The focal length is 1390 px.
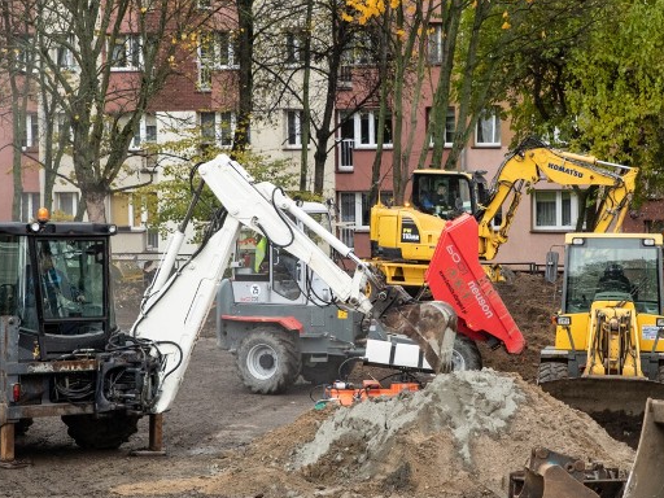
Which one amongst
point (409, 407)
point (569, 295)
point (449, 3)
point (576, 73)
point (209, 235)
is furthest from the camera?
point (576, 73)

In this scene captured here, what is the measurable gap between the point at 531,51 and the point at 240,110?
7.96 metres

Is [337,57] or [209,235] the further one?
[337,57]

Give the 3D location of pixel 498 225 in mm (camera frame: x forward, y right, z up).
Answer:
(25423, 3056, 440)

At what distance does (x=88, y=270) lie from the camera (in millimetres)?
14468

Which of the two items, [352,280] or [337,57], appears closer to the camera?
[352,280]

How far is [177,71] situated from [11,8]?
3494mm

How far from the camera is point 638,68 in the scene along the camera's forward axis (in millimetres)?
37167

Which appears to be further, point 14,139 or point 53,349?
point 14,139

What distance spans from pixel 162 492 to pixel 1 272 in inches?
122

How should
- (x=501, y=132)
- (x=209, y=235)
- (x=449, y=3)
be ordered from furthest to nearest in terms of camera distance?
(x=501, y=132) → (x=449, y=3) → (x=209, y=235)

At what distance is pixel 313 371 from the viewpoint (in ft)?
66.8

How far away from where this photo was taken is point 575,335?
1770 centimetres

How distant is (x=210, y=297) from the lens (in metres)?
14.9

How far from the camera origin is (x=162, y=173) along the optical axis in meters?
34.9

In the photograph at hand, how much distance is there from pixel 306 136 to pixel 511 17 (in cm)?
602

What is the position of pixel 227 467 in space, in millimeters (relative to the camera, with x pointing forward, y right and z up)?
(13514, -1009, -2114)

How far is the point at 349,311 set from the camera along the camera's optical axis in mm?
18716

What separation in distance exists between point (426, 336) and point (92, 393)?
3430mm

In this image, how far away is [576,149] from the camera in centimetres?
3805

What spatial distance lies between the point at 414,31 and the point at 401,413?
18.1 m

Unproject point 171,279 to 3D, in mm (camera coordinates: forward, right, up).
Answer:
(15144, -1736, -330)

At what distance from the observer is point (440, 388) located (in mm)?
12972
